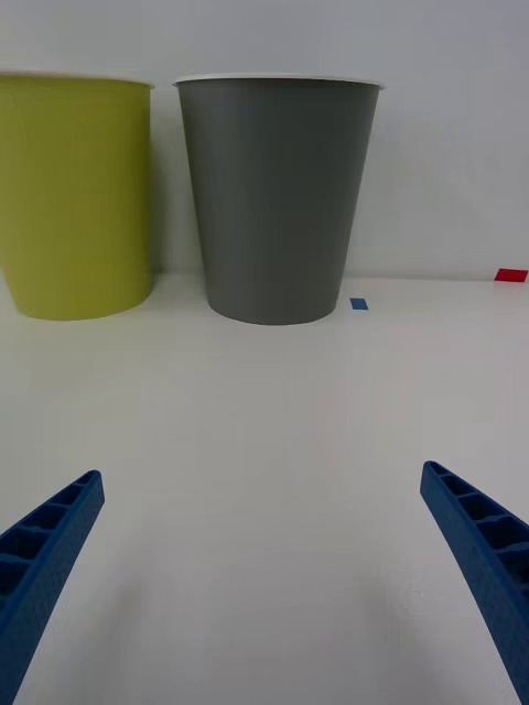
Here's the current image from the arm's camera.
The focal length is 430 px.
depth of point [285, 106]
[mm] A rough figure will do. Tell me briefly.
I'd say 354 mm.
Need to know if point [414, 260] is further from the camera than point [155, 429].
yes
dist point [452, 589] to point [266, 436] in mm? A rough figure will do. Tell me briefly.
Somewhere around 142 mm.
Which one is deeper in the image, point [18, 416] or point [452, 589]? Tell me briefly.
Point [18, 416].
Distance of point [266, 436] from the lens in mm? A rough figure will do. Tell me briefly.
Its depth is about 300 mm.
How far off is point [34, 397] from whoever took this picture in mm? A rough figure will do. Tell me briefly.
That's 337 mm.
